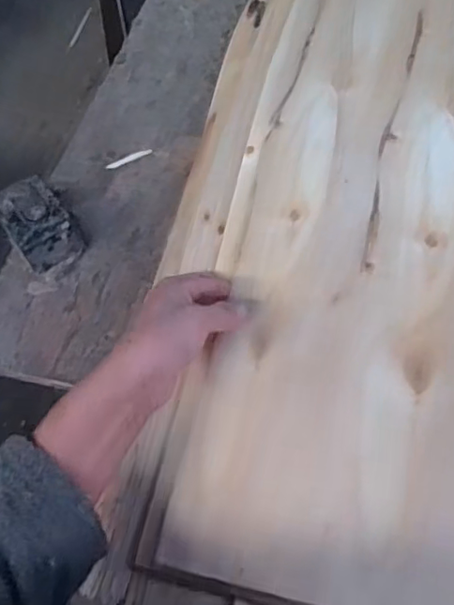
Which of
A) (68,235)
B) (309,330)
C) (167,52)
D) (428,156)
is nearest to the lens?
(309,330)

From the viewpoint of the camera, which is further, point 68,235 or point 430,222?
point 68,235

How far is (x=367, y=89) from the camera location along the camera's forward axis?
1.846 ft

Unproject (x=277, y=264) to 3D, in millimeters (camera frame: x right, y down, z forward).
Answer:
(45, -36, 485)

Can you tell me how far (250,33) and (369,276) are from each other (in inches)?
16.76

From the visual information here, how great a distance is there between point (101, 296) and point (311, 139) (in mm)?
326

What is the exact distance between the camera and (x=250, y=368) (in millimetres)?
447

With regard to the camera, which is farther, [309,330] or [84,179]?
[84,179]

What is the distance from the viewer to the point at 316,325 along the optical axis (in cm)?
45.0

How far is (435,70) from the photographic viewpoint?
58.3cm

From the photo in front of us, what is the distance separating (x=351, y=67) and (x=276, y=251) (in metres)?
0.250

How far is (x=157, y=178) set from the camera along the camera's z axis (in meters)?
0.764

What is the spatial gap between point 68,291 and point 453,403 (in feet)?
1.548

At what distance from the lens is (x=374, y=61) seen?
0.584 m

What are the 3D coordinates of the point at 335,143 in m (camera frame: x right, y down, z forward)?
(0.108, -0.160, 0.528)

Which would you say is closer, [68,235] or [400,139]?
[400,139]

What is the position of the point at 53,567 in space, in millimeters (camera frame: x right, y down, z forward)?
(-100, 152, 351)

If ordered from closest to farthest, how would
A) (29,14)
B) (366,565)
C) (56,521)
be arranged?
(56,521)
(366,565)
(29,14)

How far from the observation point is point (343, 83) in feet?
1.858

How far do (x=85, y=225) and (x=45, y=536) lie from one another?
1.527 feet

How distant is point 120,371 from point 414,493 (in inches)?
8.65

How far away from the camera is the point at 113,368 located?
0.368 metres

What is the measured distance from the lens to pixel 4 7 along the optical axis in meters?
2.115
